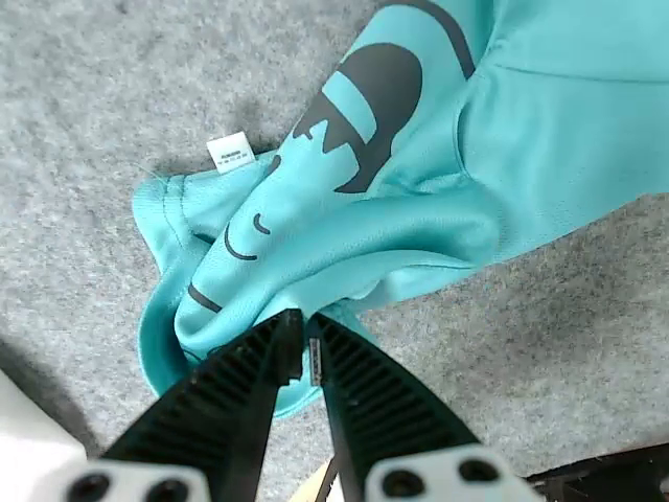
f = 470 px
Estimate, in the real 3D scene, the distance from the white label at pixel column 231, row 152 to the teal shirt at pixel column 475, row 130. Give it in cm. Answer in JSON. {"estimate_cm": 9.0}
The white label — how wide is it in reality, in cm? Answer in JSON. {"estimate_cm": 1.5}
